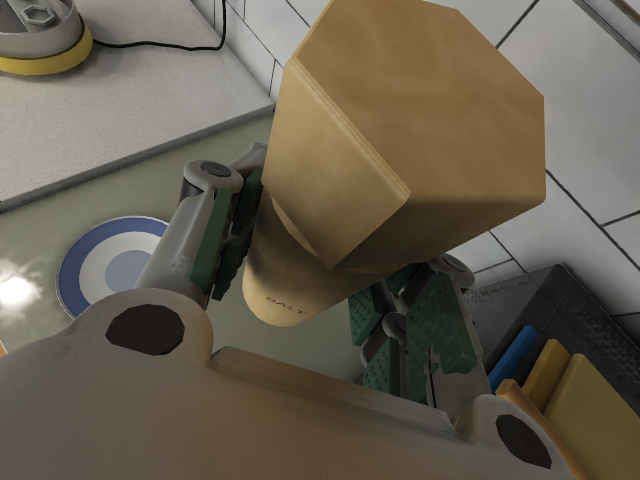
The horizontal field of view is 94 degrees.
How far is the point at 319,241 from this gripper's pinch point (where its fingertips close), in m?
0.062

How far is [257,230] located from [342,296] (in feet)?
0.120

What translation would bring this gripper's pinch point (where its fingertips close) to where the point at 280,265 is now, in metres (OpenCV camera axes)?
(-0.011, 0.009, -0.037)

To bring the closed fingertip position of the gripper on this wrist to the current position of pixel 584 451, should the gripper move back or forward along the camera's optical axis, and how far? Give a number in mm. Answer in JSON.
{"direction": "forward", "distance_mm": 97}

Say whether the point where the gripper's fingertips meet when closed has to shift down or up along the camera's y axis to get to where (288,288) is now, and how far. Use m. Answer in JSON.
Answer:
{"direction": "down", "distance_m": 0.018}

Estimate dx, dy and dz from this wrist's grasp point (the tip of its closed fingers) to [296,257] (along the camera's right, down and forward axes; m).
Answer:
(-0.005, 0.006, -0.049)

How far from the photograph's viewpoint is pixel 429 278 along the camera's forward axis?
0.093 meters

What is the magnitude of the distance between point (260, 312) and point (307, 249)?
99mm

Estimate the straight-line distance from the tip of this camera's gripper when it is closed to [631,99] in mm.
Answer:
312

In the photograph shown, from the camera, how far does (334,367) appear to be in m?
0.489

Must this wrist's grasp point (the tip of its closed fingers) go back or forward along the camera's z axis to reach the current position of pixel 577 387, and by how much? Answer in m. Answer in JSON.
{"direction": "forward", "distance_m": 0.117}

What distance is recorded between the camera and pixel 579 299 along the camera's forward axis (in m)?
0.336

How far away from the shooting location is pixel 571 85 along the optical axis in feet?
0.898

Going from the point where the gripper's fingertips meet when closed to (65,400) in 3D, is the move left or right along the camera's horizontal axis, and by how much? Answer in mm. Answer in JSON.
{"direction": "left", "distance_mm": 21}

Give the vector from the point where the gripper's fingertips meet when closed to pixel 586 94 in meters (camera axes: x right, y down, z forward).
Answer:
(0.242, -0.130, 0.140)

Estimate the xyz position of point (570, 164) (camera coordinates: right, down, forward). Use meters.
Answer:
(0.256, -0.077, 0.304)

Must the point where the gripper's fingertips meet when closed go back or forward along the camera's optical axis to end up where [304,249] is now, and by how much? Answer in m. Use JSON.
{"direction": "back", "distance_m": 0.056}

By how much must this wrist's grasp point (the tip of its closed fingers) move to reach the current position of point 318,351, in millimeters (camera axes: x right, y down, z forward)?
(-1, 185, 362)

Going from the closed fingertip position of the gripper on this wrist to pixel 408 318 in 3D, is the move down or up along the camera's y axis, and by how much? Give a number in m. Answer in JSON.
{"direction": "down", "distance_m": 0.025}
